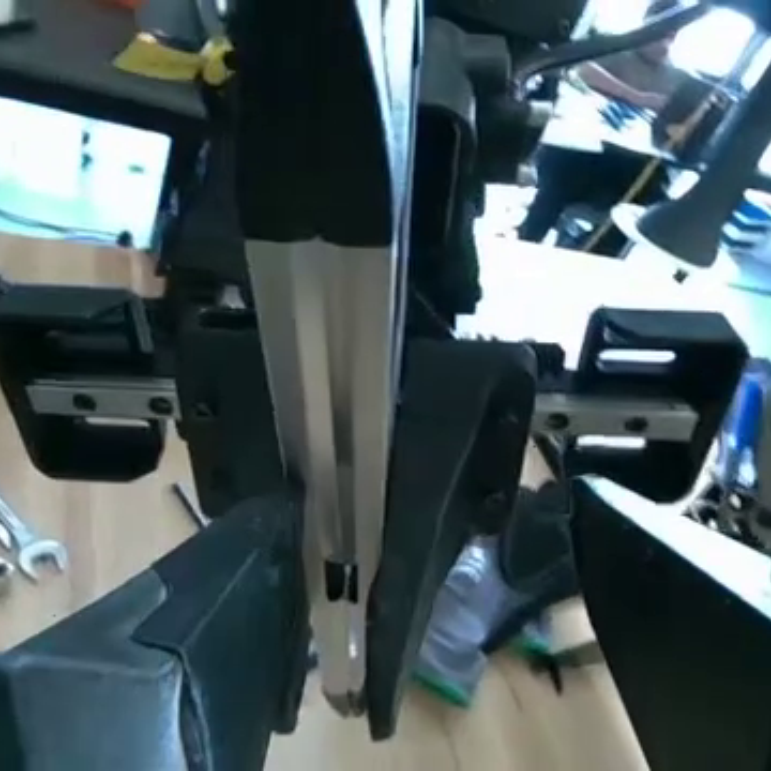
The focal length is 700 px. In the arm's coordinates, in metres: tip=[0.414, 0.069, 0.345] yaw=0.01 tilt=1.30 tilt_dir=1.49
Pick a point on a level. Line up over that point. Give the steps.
Level: at (330, 367)
Where the gripper would land: (390, 602)
Error right in the picture ≈ -0.024 m
Error up in the picture ≈ 0.004 m
Picture right, in the arm's axes = (cos(yaw), sin(yaw)) = (cos(0.01), sin(0.01)) = (1.000, 0.010)
Picture up, in the arm's axes = (-sin(yaw), cos(yaw)) = (-0.010, 1.000)
Move = error right * picture right + error up * picture up = -0.024 * (1.000, 0.010) + 0.004 * (-0.010, 1.000) = (-0.024, 0.004) m
New position = tip + move = (0.414, 0.069) + (-0.024, 0.004) = (0.390, 0.073) m
Distance to move = sqrt((-0.024)^2 + 0.004^2) = 0.024 m
Lined up before moving (within 0.02 m)? 0.024 >= 0.02, so no
